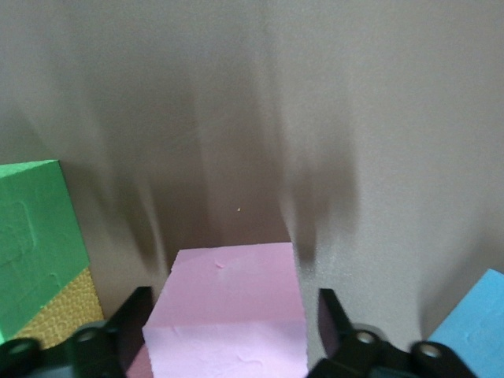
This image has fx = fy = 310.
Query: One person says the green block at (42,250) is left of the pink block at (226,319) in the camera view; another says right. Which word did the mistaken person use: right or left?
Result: right
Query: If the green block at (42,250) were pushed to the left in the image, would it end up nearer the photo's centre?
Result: no
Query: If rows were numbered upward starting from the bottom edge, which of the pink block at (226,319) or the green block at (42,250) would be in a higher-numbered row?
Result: the green block
